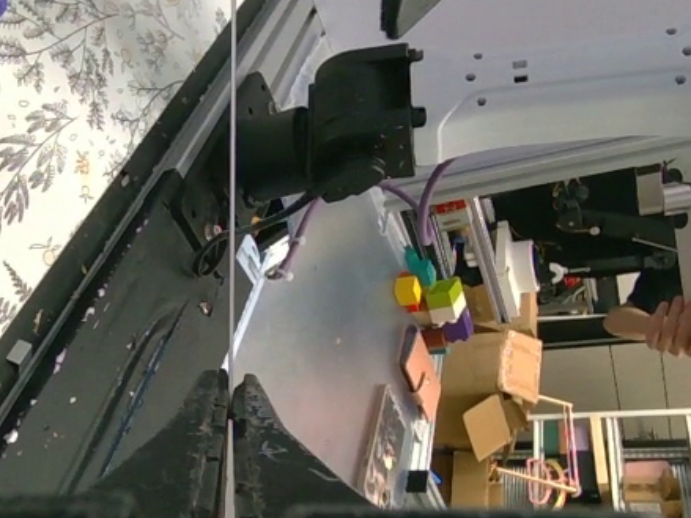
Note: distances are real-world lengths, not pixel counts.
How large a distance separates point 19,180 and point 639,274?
1.390m

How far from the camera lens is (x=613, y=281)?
1535mm

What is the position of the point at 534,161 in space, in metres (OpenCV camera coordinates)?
(0.213, -0.111, 0.833)

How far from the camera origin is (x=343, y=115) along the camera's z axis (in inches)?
17.93

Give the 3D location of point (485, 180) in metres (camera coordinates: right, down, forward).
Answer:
(0.164, -0.094, 0.864)

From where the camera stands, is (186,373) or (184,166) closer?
(186,373)

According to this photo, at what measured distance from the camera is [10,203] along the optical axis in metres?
0.316

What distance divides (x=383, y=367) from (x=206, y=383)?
2.224ft

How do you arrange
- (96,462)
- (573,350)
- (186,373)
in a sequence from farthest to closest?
(573,350) → (186,373) → (96,462)

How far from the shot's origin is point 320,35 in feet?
2.520

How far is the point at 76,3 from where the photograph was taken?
0.389 meters

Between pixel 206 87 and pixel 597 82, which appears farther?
pixel 206 87

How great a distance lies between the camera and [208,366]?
450 millimetres

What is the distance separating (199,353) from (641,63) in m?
0.324

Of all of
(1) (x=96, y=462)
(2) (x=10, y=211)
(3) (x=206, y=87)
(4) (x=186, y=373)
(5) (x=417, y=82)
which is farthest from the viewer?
(3) (x=206, y=87)

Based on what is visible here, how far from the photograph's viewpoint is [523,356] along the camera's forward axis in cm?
332.9

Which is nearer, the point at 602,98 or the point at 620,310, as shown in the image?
the point at 602,98

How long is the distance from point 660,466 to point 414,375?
12.613ft

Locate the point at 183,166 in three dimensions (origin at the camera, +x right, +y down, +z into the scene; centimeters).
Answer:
(-11.3, -6.4, 46.2)

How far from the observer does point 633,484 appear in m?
4.067

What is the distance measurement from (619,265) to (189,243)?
122.2cm

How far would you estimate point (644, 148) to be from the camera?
31.30 inches

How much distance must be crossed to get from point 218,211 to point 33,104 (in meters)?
0.167
